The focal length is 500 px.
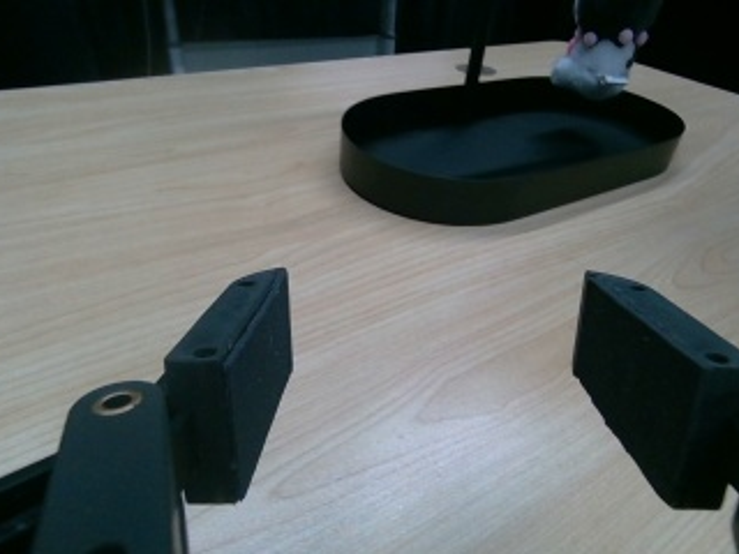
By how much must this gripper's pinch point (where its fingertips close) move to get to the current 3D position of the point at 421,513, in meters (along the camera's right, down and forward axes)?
(0.004, 0.069, 0.049)

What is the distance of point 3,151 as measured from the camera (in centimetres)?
35.5

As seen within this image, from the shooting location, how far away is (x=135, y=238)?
0.279 metres

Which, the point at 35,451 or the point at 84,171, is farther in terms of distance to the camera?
the point at 84,171

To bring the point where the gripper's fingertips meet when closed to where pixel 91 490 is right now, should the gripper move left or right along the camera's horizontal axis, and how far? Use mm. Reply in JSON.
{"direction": "left", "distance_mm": 42}

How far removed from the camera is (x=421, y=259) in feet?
0.905

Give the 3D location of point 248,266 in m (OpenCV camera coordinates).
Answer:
(-0.063, -0.005, 0.263)

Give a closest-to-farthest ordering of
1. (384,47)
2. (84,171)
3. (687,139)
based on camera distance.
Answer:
(84,171) → (687,139) → (384,47)

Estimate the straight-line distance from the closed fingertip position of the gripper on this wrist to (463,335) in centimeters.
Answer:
12.1

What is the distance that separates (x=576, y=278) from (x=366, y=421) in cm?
14.8

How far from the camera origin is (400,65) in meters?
0.586

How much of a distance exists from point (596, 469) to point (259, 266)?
18.0cm

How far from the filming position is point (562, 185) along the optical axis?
0.318 meters

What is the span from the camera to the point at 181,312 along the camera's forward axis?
0.233 m

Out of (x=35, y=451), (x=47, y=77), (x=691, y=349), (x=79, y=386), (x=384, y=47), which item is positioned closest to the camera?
(x=691, y=349)

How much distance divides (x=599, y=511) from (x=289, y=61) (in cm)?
176.6

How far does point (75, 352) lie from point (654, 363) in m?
0.215

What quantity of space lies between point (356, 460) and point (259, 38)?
5.567ft

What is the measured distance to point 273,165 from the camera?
14.18 inches

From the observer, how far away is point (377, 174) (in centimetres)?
30.4

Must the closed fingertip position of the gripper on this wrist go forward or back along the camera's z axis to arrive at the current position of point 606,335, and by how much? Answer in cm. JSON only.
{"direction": "back", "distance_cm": 2.3}

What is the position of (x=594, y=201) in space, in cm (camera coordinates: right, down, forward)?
(15.5, -5.2, 33.9)

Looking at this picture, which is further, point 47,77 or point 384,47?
point 384,47

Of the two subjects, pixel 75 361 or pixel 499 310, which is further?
pixel 499 310

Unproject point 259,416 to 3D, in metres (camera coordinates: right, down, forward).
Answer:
(-0.018, 0.023, 0.084)

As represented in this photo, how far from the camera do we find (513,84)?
0.452 metres

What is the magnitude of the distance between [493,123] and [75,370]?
37.1 centimetres
